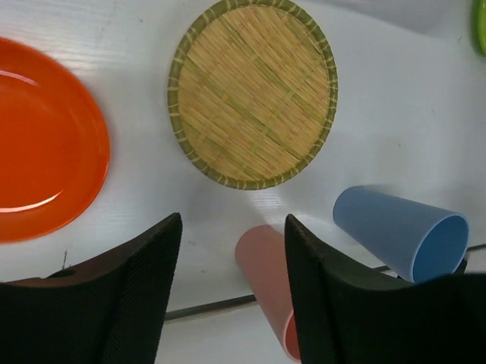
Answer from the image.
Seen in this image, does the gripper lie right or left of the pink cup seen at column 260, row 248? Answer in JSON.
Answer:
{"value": "left"}
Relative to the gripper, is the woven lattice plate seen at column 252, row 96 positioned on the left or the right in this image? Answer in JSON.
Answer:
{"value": "right"}
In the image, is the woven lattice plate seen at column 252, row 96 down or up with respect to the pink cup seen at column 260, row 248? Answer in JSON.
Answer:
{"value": "up"}
